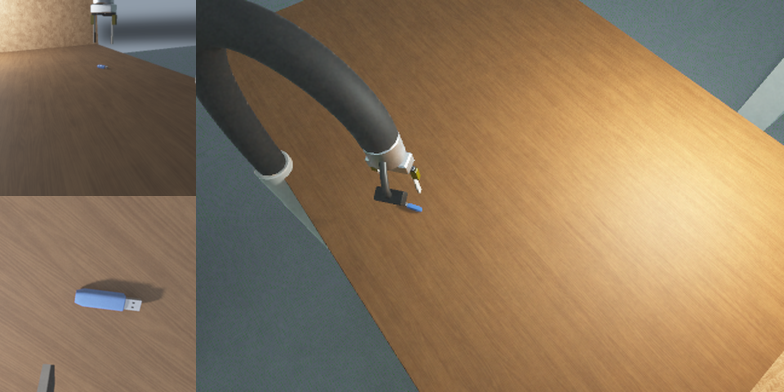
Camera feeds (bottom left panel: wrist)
How far to go forward till I'm level with the plug, in centimetres? A rough figure will do. Return JSON.
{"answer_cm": 8}
Verify: TCP axis passes within 1.9cm of the plug. Return JSON.
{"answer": true}
